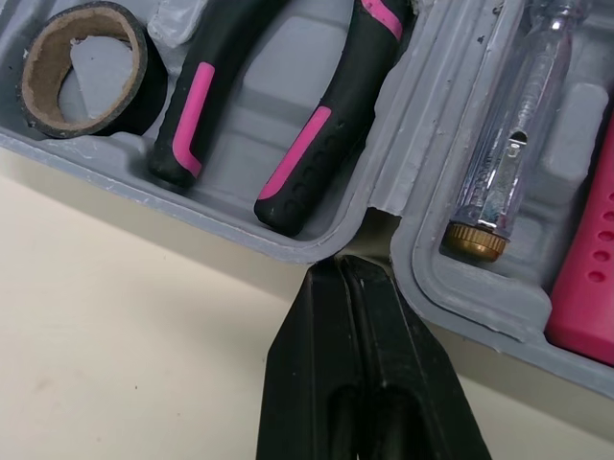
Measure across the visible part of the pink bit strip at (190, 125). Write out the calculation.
Actual size ≈ 2.9 cm
Endpoints: (185, 167), (199, 64)
Apparent size = √((199 - 185)² + (167 - 64)²) = 104 px
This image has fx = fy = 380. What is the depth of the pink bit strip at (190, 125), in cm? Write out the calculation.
Depth = focal length · actual size / apparent size = 380 · 2.9 / 104 = 10.6 cm
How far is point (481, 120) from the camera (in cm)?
8.8
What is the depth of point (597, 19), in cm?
10.0
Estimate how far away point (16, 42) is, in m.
0.12
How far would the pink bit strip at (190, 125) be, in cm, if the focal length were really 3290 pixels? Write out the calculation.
Depth = focal length · actual size / apparent size = 3290 · 2.9 / 104 = 91.7 cm
